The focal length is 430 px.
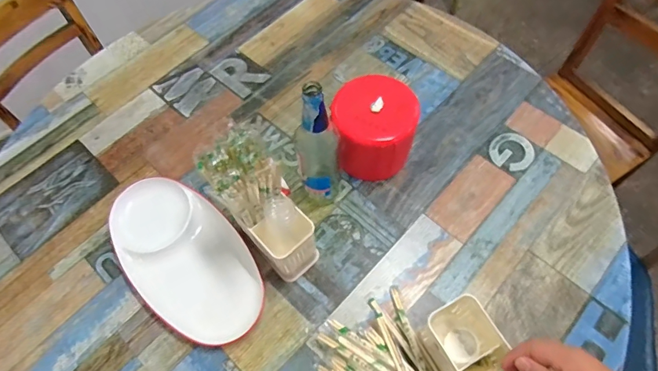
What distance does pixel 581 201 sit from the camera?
0.766 metres

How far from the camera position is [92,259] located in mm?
740

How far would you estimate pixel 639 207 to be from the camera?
154.3cm

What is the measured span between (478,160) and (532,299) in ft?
0.870

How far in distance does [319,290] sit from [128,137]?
0.499 meters

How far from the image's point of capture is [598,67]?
5.841 feet

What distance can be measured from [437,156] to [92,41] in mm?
1008

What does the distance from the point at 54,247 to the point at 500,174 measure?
31.94 inches

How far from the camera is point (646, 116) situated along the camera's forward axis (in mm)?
1768

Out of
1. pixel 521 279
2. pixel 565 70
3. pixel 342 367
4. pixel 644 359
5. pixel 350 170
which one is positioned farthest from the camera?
pixel 565 70

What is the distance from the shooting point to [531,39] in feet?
5.998

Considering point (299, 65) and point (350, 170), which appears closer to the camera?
point (350, 170)

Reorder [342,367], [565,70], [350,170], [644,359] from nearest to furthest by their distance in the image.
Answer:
[342,367], [350,170], [644,359], [565,70]

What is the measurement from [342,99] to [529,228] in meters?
0.399

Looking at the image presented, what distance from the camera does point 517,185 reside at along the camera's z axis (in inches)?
30.76

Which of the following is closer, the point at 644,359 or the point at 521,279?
the point at 521,279

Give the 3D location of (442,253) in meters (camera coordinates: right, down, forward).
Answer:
(0.195, 0.115, 0.729)

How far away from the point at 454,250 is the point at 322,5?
25.53 inches

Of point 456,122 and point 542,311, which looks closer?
point 542,311

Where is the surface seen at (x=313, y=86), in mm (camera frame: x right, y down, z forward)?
(-20, -129, 556)

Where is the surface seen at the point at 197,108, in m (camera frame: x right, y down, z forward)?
(-0.272, -0.159, 0.884)

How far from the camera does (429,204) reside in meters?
0.774

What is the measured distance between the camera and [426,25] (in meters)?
0.982
